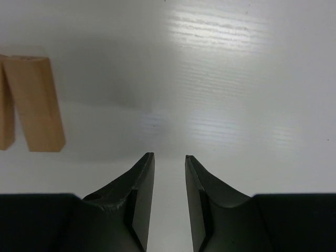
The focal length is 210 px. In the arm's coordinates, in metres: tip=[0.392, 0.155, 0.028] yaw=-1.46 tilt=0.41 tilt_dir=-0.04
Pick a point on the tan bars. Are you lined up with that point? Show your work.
Tan bars: at (33, 102)
Spot straight below the gripper: (165, 131)
Gap right in the image ≈ -0.098 m
Gap up in the image ≈ 0.035 m
Image right, in the arm's axes = (cos(yaw), sin(yaw)) = (cos(-1.46), sin(-1.46)) = (0.111, -0.994)
Image up, in the arm's axes = (-sin(yaw), cos(yaw)) = (0.994, 0.111)
Move = gap right · image right + gap up · image up = -0.098 · (0.111, -0.994) + 0.035 · (0.994, 0.111) = (0.024, 0.101) m
Goal = tip + move = (0.392, 0.155) + (0.024, 0.101) = (0.416, 0.256) m
Distance to move = √(0.024² + 0.101²) = 0.104 m
Lined up (within 0.02 m)? 0.104 ≥ 0.02, so no
